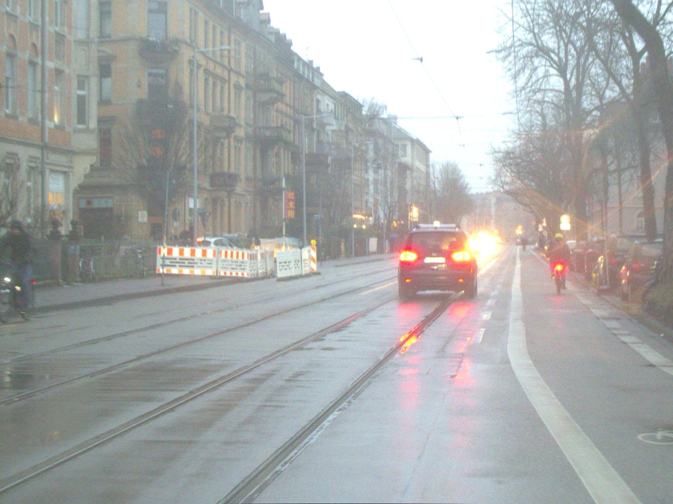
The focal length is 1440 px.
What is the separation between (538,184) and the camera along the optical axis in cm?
1568

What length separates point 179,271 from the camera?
1994 inches

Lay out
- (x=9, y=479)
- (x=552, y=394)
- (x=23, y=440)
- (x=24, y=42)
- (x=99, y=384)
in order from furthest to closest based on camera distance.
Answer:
(x=24, y=42) → (x=99, y=384) → (x=552, y=394) → (x=23, y=440) → (x=9, y=479)

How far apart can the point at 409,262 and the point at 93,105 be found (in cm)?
3018

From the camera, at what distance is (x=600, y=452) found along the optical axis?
9.97 metres

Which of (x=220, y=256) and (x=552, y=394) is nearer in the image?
(x=552, y=394)

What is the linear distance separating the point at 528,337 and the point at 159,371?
1197 inches

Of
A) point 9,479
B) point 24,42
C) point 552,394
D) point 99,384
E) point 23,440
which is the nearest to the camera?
point 9,479

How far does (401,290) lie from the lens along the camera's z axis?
34224mm

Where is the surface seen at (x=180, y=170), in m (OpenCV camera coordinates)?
(-5.50, -2.86, 50.67)

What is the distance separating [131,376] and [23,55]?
42.8ft

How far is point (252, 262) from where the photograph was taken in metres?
51.0

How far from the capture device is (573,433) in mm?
11152

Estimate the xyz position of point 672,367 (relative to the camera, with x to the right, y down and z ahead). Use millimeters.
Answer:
(3953, 1352, 16934)

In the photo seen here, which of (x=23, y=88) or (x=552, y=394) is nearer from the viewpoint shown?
(x=552, y=394)

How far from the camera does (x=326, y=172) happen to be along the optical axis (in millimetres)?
50885

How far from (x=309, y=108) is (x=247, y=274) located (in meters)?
6.34

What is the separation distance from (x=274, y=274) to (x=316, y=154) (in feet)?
20.9

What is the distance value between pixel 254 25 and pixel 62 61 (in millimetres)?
10607

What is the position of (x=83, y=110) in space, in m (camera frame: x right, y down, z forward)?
(-10.53, -5.88, 60.08)

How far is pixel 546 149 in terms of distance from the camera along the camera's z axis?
51.7 feet

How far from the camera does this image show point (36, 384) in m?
26.5

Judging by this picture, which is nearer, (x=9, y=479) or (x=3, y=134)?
(x=9, y=479)
